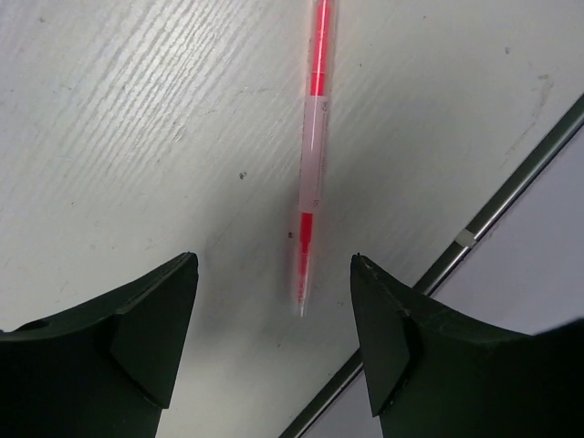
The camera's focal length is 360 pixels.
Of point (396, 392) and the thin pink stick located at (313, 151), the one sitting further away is the thin pink stick located at (313, 151).
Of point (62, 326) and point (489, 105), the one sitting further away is point (489, 105).
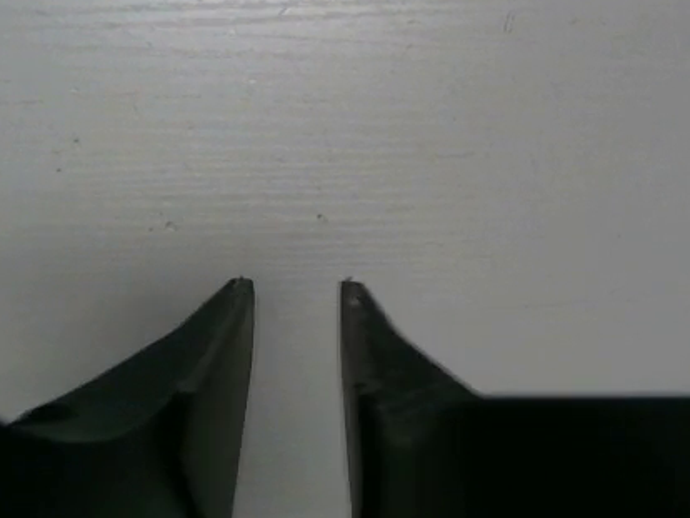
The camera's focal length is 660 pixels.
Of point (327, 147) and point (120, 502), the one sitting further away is point (327, 147).
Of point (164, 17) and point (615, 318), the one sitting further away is point (615, 318).
